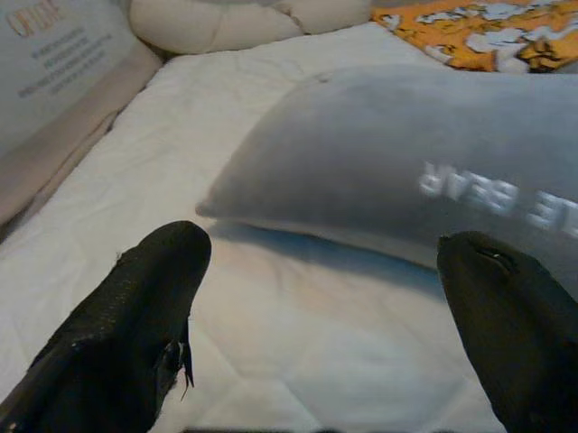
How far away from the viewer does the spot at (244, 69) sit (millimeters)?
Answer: ~927 millimetres.
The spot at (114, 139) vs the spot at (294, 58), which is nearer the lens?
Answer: The spot at (114, 139).
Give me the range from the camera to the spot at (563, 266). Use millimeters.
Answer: ~229 millimetres.
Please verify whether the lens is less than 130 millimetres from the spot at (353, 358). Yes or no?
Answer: No.
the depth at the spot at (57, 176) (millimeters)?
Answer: ~602 millimetres.
